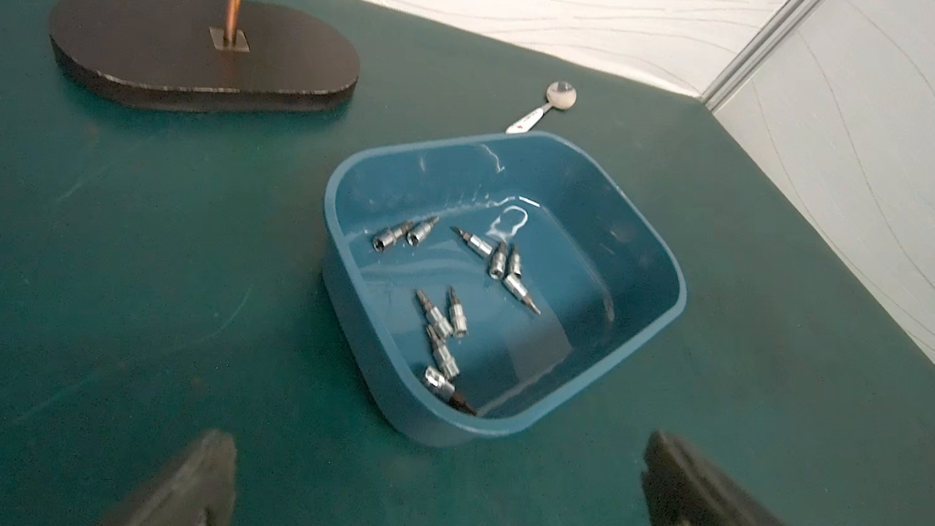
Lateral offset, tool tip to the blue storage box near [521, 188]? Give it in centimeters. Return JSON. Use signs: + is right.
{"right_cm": 7.0}
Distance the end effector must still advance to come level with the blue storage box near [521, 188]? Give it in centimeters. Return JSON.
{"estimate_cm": 28.2}
